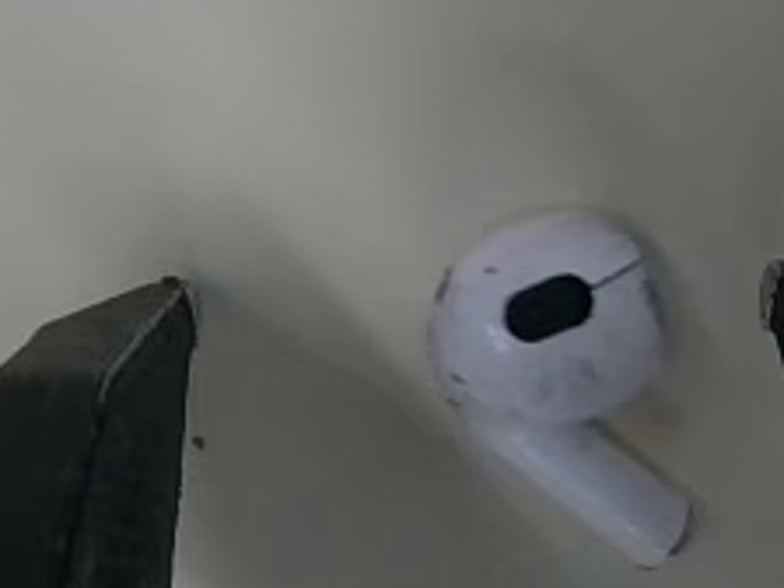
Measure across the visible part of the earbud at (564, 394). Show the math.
Actual size ≈ 1.4 cm
Endpoints: (457, 409), (644, 383)
Size in pixels = √((644 - 457)² + (409 - 383)²) = 189 px
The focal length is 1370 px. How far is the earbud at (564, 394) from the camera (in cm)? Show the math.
Depth = focal length · actual size / size in pixels = 1370 · 1.4 / 189 = 10.1 cm
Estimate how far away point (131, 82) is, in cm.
9.9
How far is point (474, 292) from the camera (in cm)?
10.0
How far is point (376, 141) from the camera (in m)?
0.101
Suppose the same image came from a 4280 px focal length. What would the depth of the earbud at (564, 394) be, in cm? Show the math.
Depth = focal length · actual size / size in pixels = 4280 · 1.4 / 189 = 31.7 cm
